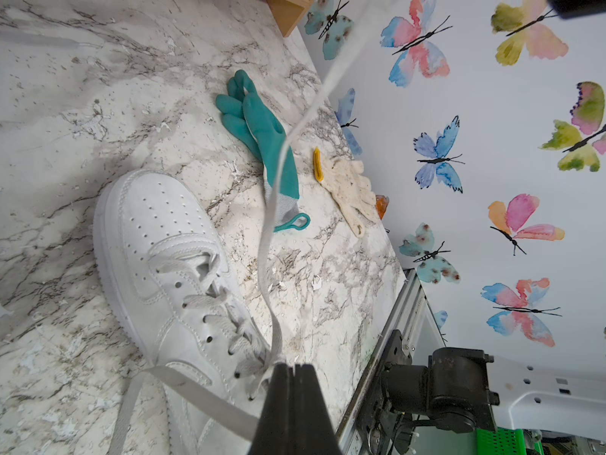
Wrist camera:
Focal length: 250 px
Could you check if the cream knit glove near (350,189) is closer to the camera than 260 millimetres?
1) No
2) Yes
=> 1
Could you check if the point at (133,241) is closer to the camera than 320 millimetres?
1) Yes
2) No
=> 1
Could you check if the point at (17,357) is closer to the camera than 80 millimetres?
1) No
2) Yes
=> 1
Could you check if the point at (65,235) is closer to the camera than 90 millimetres?
1) Yes
2) No
=> 2
Could you check if the point at (243,116) is closer to the camera than 220 millimetres?
1) Yes
2) No
=> 2
Could you check if the point at (291,138) is closer to the camera than 200 millimetres?
1) Yes
2) No
=> 2
Measure the straight-line distance from the point at (481,278) to the point at (146,221).
1) 666 millimetres
2) 327 millimetres
3) 1358 millimetres
4) 161 millimetres
=> 1
What distance separates the point at (146,221) from the camera?
1) 172 millimetres
2) 56 millimetres
3) 82 millimetres
4) 118 millimetres
=> 1
